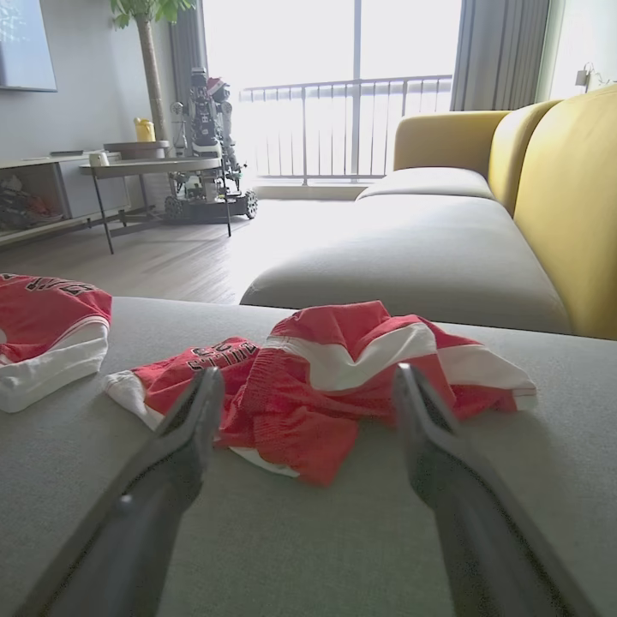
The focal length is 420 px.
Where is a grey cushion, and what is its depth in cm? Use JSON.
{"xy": [431, 255], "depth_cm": 81.1}
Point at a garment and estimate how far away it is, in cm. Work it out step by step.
Pixel: (305, 382)
Edge pixels: (295, 314), (344, 457)
Span in the image = √((344 - 295)² + (457 - 314)²) = 151 px
True span ≈ 10.8 cm
Depth = focal length · true span / span in the image = 420 · 10.8 / 151 = 30.0 cm
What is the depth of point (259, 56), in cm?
386.8
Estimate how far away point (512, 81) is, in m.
3.162
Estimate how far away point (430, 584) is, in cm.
21.9
